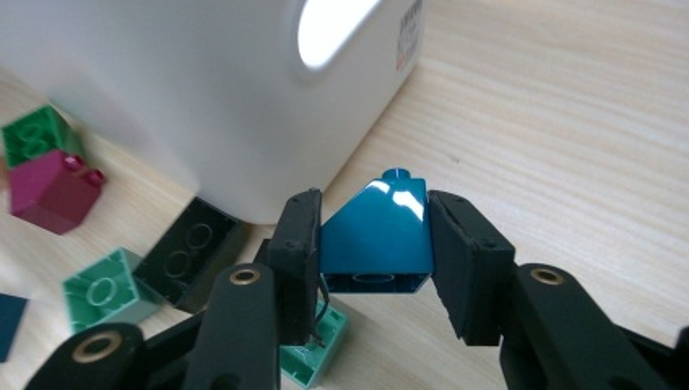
more distant: point (x=267, y=44) or point (x=384, y=312):
point (x=384, y=312)
point (x=231, y=151)-point (x=153, y=291) closer to camera:
point (x=231, y=151)
point (x=675, y=160) distance from viewpoint:
0.185 m
measured distance point (x=384, y=312) to point (x=267, y=44):
0.126 m
point (x=98, y=62) camera distance:
0.084 m
